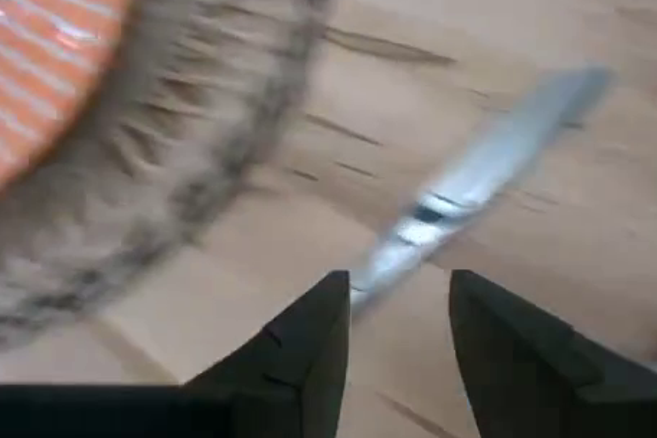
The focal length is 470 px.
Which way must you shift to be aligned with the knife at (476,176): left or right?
right
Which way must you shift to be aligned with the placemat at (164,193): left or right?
left
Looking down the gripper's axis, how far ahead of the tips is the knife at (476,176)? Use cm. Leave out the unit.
6.2
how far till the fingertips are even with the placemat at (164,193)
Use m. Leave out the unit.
0.085
